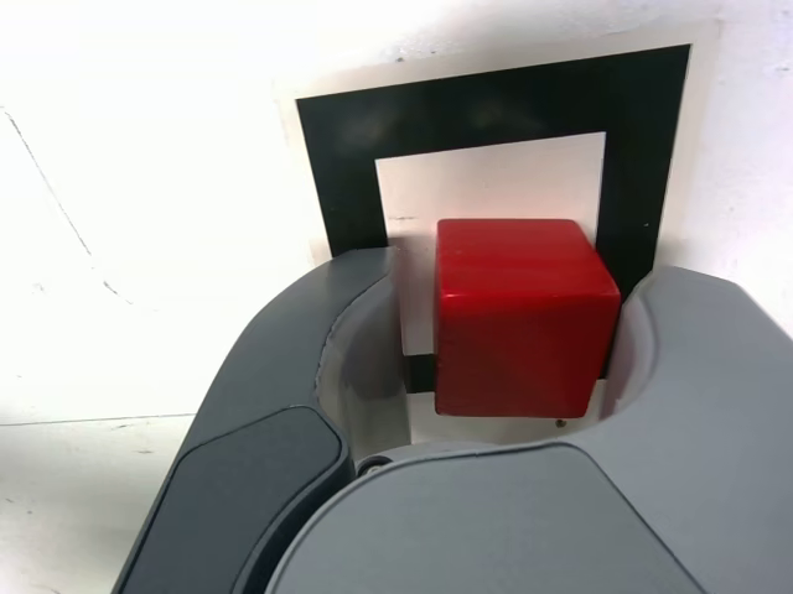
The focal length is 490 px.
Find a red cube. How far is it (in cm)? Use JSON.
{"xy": [527, 300], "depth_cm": 10.8}
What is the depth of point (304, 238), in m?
0.147
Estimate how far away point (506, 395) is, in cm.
12.3
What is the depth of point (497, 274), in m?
0.115
